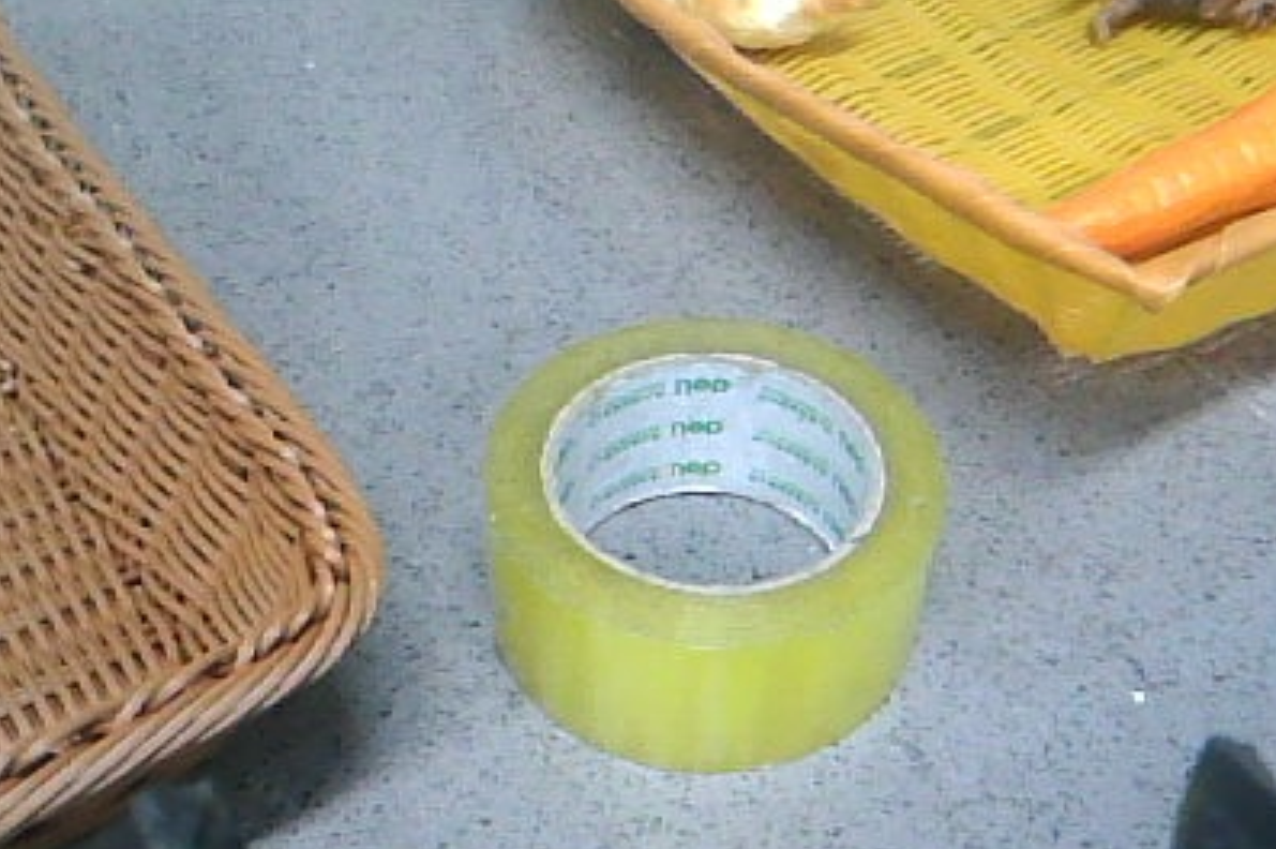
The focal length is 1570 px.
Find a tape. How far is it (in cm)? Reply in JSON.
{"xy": [682, 676], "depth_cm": 34.5}
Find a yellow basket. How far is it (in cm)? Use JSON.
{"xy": [962, 104], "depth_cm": 55.6}
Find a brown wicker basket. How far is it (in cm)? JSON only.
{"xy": [49, 538], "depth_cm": 38.7}
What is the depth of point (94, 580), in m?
0.379
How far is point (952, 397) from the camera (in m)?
0.468
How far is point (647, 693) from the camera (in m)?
0.352
